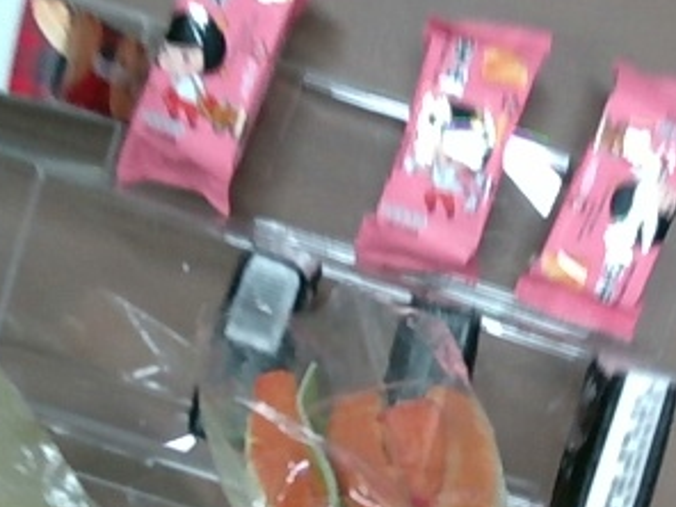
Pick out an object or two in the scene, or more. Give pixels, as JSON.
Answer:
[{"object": "clear acrylic stand", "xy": [78, 266]}]

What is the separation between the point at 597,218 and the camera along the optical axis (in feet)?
1.262

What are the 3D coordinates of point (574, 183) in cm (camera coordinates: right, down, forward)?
(10.6, -3.1, 38.6)

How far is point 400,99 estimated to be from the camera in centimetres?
46.4

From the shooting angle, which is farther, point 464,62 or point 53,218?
point 53,218

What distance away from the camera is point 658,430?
12.00 inches

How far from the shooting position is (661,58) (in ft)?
1.471

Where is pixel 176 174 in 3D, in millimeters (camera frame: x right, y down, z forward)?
(-73, -36, 423)

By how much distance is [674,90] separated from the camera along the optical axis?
15.28 inches

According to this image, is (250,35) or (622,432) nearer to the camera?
(622,432)

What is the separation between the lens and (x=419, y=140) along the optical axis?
394mm

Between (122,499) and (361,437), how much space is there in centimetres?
35.7

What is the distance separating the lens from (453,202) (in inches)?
15.40

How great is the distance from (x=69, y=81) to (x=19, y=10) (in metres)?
0.031

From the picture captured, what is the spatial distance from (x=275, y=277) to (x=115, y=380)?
19.0cm

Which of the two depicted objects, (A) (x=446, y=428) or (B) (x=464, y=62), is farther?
(B) (x=464, y=62)

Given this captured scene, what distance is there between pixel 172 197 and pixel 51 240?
6.8cm

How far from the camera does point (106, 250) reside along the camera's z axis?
47.8cm
